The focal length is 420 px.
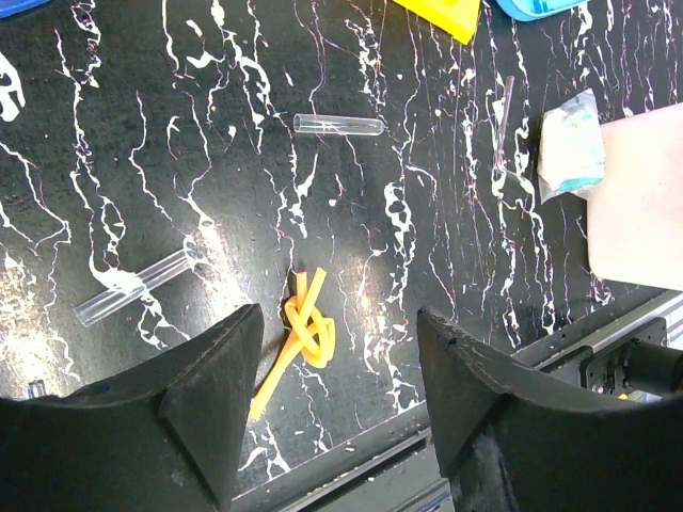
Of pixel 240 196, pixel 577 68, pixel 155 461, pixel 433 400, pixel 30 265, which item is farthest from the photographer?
pixel 577 68

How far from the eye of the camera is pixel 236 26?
11.08 inches

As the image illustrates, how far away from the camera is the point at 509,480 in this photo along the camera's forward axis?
69 millimetres

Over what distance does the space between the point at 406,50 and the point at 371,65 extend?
4.0 centimetres

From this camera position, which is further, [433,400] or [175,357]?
[433,400]

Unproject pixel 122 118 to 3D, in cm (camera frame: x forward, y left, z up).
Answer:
(25.1, 13.5, 8.6)

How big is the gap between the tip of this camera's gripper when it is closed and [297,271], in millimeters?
169

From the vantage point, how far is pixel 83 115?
24.1 cm

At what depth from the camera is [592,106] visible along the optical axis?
17.38 inches

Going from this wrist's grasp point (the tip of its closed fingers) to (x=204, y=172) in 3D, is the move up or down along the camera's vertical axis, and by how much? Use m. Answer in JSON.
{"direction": "up", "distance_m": 0.078}

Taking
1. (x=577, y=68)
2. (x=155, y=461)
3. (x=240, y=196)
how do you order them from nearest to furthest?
(x=155, y=461) → (x=240, y=196) → (x=577, y=68)

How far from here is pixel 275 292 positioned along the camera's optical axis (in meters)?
0.31

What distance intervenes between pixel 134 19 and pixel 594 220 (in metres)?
0.49

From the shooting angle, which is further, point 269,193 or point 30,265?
point 269,193

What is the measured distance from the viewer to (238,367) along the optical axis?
11.7 cm

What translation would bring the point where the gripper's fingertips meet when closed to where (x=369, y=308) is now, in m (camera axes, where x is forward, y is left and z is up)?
(0.200, -0.024, -0.022)

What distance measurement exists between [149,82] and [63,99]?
49mm

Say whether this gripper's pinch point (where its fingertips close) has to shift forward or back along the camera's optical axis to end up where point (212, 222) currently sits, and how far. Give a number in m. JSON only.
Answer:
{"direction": "forward", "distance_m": 0.132}

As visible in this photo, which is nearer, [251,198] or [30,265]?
[30,265]

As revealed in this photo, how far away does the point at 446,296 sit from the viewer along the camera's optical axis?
0.39 meters

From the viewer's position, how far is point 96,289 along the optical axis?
0.25 meters

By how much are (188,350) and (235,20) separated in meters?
0.26

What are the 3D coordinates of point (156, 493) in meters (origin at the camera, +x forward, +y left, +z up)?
(0.070, 0.032, -0.040)

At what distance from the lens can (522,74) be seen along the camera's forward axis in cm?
42.5

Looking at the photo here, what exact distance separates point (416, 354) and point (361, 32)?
276 mm

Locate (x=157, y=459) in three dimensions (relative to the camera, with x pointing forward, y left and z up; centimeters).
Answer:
(6.7, 3.0, -3.2)

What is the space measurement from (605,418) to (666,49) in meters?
0.73
